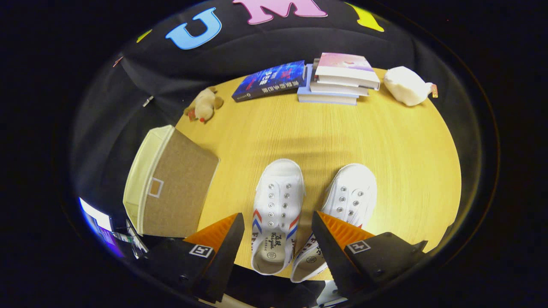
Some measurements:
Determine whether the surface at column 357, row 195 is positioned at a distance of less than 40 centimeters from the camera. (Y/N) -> Y
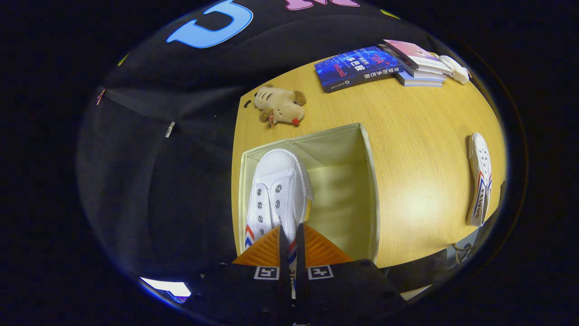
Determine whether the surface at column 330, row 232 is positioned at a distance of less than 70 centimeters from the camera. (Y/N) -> Y
